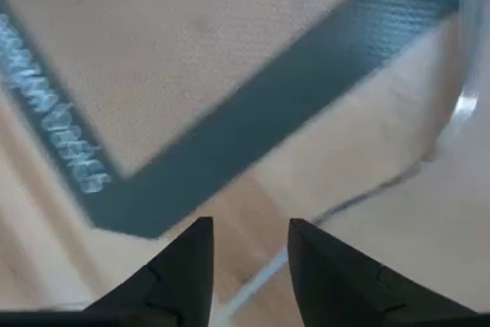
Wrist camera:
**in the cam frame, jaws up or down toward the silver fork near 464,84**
Go up to aim at the silver fork near 464,84.

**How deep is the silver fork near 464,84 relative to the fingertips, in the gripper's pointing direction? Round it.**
Around 2 centimetres forward.

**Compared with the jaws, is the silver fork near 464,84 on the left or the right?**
Right.

